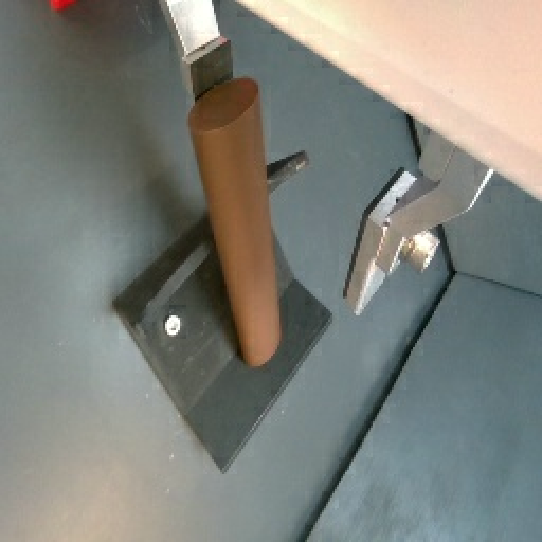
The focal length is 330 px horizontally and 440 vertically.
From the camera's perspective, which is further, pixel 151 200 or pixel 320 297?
pixel 320 297

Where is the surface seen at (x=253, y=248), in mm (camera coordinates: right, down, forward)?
(-6, -9, 171)

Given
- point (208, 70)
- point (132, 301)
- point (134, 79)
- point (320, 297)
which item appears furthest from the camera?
point (320, 297)

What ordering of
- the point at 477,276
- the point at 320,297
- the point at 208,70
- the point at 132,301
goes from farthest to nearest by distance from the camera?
the point at 477,276 > the point at 320,297 > the point at 132,301 > the point at 208,70

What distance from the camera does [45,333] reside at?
0.19 metres

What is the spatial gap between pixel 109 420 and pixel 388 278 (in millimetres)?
283

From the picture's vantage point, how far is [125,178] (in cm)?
21.2

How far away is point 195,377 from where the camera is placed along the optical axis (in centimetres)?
23.4

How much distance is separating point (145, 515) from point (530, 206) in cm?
44.4

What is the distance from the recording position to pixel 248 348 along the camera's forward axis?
0.23m

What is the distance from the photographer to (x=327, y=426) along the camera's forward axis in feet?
1.03

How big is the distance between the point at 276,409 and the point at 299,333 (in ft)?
0.20

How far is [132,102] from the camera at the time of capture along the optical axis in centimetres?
21.3

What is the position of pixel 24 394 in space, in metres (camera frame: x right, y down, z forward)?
(-0.136, 0.053, 0.185)

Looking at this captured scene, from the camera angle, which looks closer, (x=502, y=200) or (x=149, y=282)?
(x=149, y=282)

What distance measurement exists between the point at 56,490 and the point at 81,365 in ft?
0.18

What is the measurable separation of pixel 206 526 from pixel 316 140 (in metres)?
0.25

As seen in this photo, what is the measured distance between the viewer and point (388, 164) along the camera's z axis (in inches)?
13.81

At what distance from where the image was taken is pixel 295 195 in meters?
0.28

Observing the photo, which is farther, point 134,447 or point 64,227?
point 134,447

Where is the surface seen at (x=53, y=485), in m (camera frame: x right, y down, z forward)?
(-0.125, 0.096, 0.194)

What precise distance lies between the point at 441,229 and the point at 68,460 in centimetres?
41.4

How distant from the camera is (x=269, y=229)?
7.13 inches
